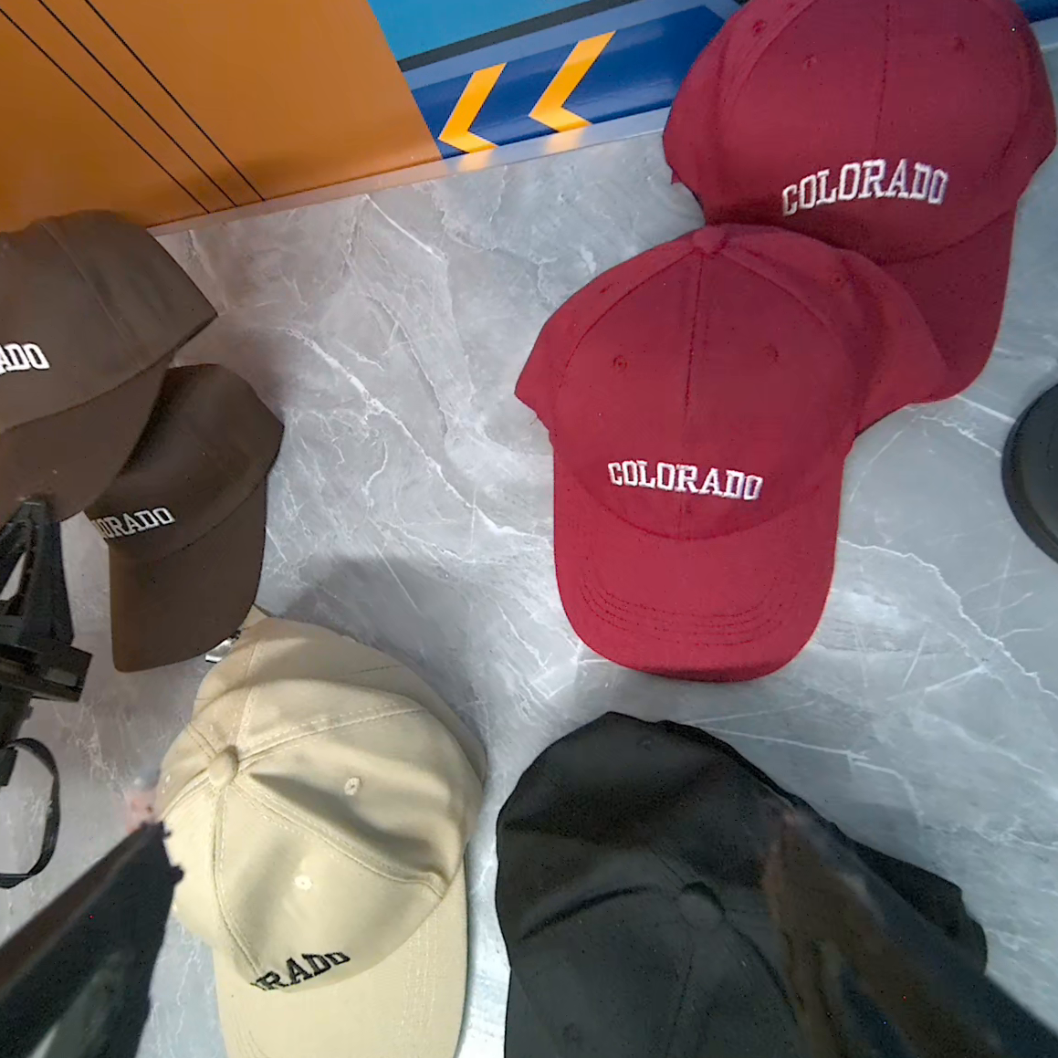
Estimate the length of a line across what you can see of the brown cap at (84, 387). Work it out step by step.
Physical size ≈ 19.6 cm
Edge pixels: (74, 213), (91, 501)
Apparent size = √((91 - 74)² + (501 - 213)²) = 289 px
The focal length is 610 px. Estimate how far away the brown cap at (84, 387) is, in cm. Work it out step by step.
Depth = focal length · physical size / apparent size = 610 · 19.6 / 289 = 41.4 cm
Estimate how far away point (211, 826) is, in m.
0.301
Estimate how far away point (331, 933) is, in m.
0.324
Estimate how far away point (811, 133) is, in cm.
33.1
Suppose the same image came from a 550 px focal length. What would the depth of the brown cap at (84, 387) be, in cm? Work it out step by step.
Depth = focal length · physical size / apparent size = 550 · 19.6 / 289 = 37.3 cm
